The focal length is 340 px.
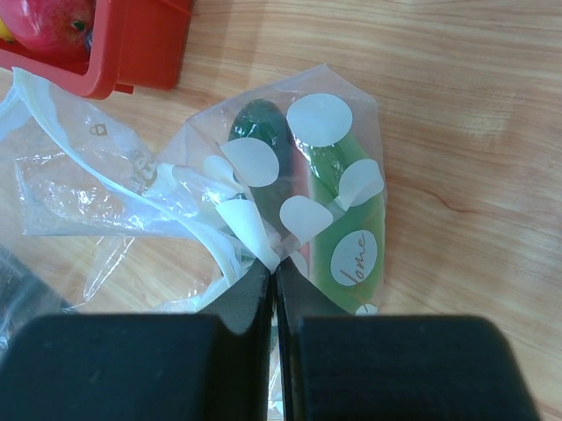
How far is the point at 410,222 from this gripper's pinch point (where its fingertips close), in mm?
93

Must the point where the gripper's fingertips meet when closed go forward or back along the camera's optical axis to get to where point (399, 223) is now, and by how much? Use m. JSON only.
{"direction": "forward", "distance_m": 0.051}

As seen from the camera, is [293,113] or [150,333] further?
[293,113]

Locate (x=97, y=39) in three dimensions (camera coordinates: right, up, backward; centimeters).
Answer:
(-10.9, 10.3, -20.3)

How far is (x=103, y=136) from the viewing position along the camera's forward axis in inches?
5.51

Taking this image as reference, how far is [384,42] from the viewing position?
0.195 metres

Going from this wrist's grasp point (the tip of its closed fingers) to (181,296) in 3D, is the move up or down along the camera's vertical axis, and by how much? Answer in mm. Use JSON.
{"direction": "down", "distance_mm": 57}

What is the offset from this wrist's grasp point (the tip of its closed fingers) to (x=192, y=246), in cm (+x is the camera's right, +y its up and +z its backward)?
(-7.0, -1.1, -13.8)

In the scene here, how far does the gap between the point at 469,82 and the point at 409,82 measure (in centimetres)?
3.0

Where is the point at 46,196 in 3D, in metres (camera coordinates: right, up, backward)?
(-0.109, 0.006, -0.158)

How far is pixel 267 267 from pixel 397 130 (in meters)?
0.126

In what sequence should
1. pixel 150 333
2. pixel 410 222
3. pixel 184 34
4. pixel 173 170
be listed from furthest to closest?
1. pixel 184 34
2. pixel 410 222
3. pixel 173 170
4. pixel 150 333

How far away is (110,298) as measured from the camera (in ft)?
1.172

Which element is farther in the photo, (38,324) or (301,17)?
(301,17)

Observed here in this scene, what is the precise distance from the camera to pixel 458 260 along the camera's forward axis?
0.186 m

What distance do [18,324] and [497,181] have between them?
0.571m

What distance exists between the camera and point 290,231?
0.130 metres

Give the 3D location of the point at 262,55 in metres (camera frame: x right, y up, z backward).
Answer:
(-0.011, 0.107, -0.236)

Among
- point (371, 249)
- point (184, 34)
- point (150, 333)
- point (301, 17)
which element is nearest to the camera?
point (150, 333)

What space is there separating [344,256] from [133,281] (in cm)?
25.6

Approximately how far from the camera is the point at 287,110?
0.154 metres

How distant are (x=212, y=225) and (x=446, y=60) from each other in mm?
152

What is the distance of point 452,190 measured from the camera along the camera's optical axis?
0.604 feet

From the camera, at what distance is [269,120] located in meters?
0.150

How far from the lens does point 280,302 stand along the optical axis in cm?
8.6

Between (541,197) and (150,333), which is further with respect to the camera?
(541,197)
